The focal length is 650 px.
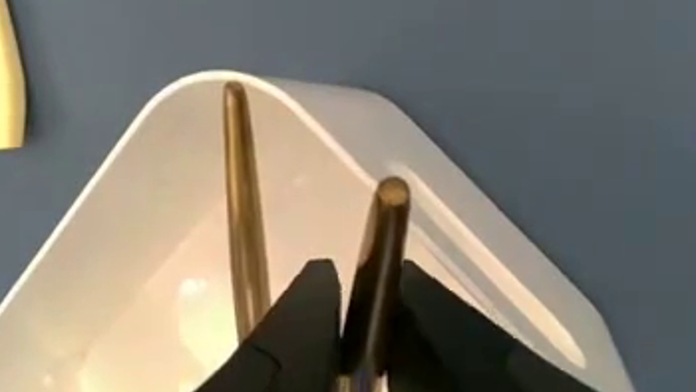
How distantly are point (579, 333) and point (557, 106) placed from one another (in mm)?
61

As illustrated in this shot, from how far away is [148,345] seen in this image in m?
0.232

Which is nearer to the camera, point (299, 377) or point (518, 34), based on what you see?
point (299, 377)

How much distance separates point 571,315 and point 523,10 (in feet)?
0.267

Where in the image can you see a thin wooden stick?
(370,277)

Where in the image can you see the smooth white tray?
[506,277]

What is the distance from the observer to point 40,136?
242 mm

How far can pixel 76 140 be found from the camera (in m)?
0.237

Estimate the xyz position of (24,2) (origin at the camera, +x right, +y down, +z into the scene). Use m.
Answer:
(-0.119, -0.071, 0.229)

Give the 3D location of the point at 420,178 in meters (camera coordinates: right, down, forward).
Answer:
(0.016, -0.004, 0.149)

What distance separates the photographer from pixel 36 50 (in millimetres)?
232

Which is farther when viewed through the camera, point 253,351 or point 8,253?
point 8,253

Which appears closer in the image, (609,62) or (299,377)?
(299,377)

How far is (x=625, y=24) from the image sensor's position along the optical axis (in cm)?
17.2

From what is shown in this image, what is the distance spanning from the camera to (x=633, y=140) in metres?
0.178

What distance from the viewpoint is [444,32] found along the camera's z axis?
186 mm

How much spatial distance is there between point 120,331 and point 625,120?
181mm

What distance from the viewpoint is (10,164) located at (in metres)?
0.250

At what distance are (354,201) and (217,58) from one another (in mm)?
67
